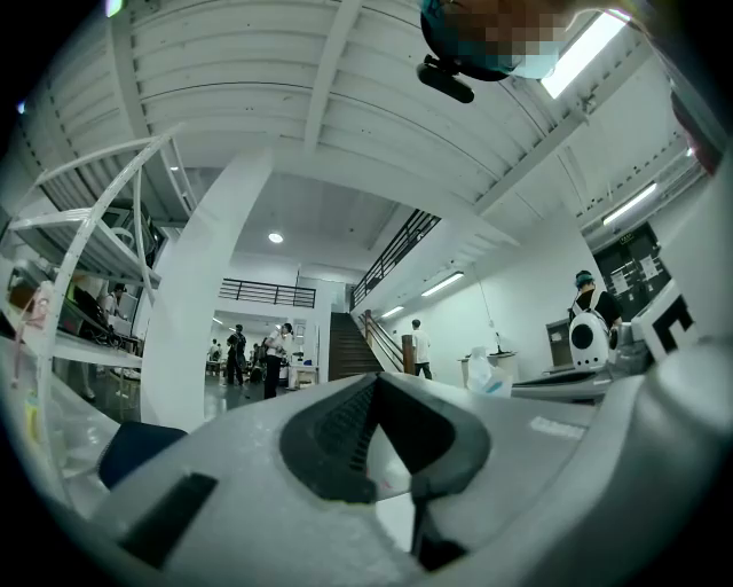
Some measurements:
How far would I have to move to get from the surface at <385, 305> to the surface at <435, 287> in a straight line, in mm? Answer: Just about 2168 mm.
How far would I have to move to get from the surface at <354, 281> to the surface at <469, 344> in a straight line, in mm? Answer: Just about 5232 mm.
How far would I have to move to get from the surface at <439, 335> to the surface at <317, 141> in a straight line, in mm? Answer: Just about 4153 mm.
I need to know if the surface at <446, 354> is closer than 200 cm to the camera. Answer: No
